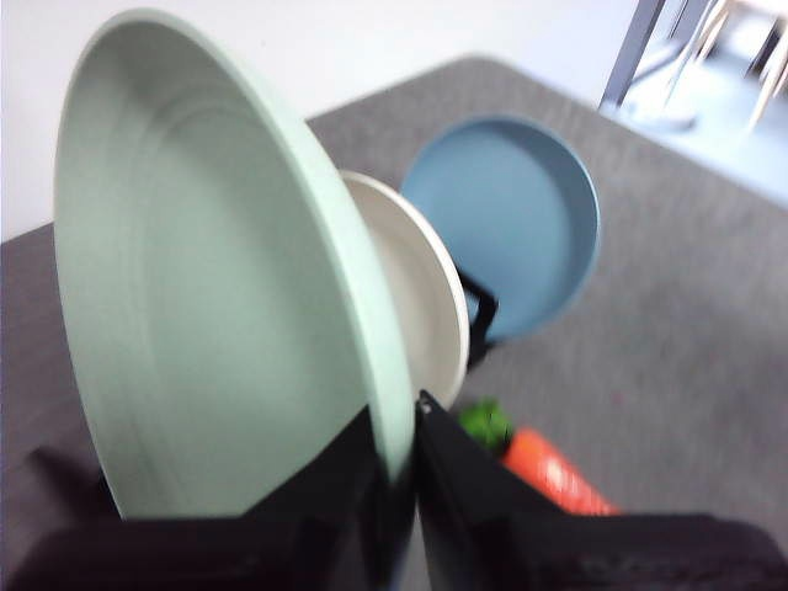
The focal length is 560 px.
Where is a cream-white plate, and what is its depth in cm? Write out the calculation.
Position in the image: (419, 302)
Edges: (387, 186), (456, 398)
Apparent size = √((456 − 387)² + (398 − 186)²) = 223 px
True size ≈ 14.5 cm
Depth = focal length × true size / apparent size = 560 × 14.5 / 223 = 36.4 cm
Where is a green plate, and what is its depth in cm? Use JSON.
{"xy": [211, 283], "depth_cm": 20.0}
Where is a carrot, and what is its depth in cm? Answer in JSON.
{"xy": [554, 468], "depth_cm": 42.3}
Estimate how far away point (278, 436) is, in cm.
19.1
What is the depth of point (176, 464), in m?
0.232
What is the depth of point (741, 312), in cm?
61.6
